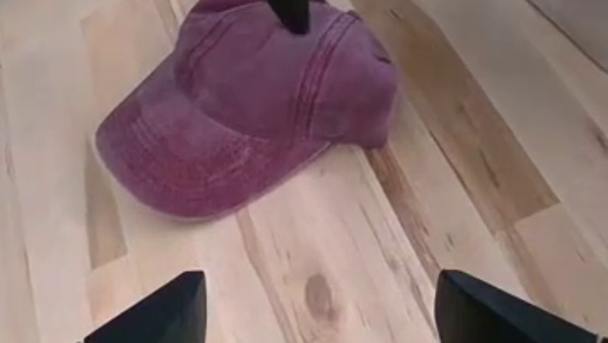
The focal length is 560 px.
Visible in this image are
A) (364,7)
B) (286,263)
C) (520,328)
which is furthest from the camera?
(364,7)

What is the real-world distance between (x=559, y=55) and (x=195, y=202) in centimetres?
25.8

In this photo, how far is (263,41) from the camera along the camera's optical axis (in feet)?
1.150

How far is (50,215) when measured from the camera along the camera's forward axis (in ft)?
1.394

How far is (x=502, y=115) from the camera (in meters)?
0.361

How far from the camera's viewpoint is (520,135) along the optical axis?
0.352 meters

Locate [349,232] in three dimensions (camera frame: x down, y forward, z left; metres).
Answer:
(0.040, 0.355, -0.029)

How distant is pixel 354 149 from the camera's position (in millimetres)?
379

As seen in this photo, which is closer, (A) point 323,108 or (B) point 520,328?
(B) point 520,328

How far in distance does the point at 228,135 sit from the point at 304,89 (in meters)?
0.064

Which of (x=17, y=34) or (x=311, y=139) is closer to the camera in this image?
(x=311, y=139)

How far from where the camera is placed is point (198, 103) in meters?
0.369

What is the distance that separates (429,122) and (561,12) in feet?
0.372

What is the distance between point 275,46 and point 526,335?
11.46 inches

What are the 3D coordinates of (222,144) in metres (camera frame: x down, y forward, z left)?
(-0.018, 0.368, 0.054)

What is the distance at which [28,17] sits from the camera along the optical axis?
1.756 feet

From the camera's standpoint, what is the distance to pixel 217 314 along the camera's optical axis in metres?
0.354

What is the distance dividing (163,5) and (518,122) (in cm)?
31.4

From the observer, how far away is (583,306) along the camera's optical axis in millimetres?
302

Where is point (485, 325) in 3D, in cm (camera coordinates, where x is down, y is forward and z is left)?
(2.4, 8.6, -2.8)

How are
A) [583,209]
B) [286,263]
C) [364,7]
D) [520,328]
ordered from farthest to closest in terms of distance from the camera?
[364,7] → [286,263] → [583,209] → [520,328]

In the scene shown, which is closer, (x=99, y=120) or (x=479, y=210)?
(x=479, y=210)

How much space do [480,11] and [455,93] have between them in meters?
0.068
